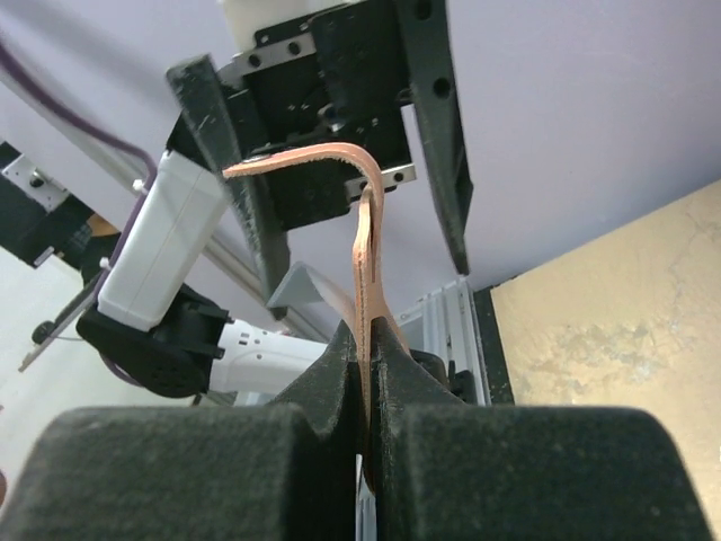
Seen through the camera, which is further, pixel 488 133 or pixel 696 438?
pixel 488 133

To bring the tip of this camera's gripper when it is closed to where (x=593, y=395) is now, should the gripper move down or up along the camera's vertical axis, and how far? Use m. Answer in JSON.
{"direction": "down", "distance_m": 0.119}

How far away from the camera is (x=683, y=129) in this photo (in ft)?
1.896

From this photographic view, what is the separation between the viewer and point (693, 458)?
1.309ft

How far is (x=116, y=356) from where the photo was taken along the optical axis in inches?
15.76

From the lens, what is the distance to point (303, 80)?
0.218 m

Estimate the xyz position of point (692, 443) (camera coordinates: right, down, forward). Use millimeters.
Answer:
(302, 155, 406)

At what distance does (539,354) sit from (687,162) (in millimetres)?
339

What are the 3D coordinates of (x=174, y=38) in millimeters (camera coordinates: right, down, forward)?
(-243, -298, 548)

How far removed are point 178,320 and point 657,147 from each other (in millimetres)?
639

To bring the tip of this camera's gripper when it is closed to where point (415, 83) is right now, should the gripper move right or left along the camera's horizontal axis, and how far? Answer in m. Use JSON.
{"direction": "right", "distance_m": 0.022}

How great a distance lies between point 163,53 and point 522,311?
60.0cm

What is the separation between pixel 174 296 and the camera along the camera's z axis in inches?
14.89

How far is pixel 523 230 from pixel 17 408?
262.0 centimetres

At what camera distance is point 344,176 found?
0.234 meters

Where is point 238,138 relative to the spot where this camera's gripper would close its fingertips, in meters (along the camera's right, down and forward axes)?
(-0.062, -0.083, 0.064)

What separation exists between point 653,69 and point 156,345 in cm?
64.6

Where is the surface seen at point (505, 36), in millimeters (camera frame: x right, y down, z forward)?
(165, -289, 527)

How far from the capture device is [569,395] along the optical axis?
0.517 m

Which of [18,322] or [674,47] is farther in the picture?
[18,322]

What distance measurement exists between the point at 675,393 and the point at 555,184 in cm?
32.5

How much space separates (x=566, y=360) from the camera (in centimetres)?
55.0

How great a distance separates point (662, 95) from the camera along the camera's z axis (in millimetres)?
555

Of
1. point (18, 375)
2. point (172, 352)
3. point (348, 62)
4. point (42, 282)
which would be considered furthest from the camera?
point (42, 282)

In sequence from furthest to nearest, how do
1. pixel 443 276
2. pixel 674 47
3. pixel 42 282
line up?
pixel 42 282 → pixel 443 276 → pixel 674 47

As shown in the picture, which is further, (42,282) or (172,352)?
(42,282)

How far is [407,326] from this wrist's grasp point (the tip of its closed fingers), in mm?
658
